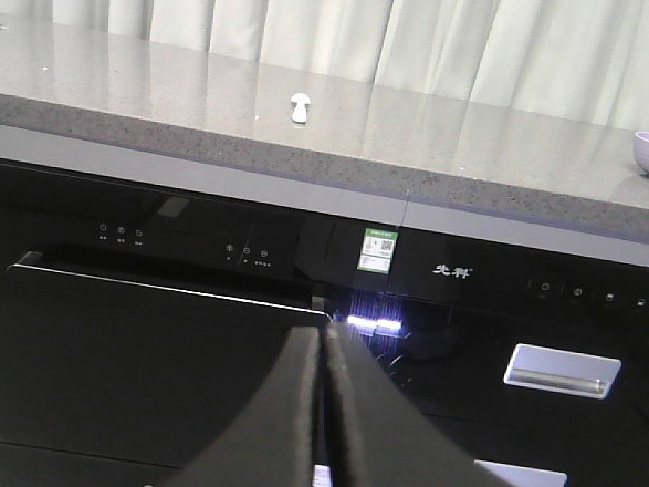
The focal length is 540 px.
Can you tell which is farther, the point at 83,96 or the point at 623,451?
the point at 623,451

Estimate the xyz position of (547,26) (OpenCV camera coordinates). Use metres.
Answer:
(0.500, -0.488, 1.233)

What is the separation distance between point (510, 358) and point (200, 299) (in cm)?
46.7

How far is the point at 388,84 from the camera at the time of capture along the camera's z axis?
4.169ft

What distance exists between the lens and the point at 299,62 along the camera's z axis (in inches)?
49.79

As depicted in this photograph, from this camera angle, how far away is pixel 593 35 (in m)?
1.227

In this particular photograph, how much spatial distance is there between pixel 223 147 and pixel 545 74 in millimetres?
899

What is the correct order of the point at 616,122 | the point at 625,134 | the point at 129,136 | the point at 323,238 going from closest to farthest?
the point at 129,136
the point at 323,238
the point at 625,134
the point at 616,122

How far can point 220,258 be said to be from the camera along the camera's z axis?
77.6 cm

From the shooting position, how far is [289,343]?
10.6 centimetres

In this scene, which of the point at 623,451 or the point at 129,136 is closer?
the point at 129,136

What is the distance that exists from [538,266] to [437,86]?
63.8 cm

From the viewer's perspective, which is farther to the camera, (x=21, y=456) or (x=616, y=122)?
(x=616, y=122)

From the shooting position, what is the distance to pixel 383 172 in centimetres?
70.4

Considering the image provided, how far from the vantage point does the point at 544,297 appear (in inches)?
31.32

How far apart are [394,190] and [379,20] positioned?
26.33 inches

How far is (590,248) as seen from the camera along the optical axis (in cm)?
75.7

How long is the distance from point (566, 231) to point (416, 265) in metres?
0.202

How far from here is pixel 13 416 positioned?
89.7cm

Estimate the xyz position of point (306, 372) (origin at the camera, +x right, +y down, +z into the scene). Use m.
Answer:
(-0.003, 0.022, 0.096)

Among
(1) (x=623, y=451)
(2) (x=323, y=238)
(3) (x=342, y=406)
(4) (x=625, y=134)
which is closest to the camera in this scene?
(3) (x=342, y=406)

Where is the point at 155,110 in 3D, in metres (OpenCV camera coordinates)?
(-0.225, -0.177, 0.725)

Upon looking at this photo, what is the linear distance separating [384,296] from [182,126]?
14.29 inches
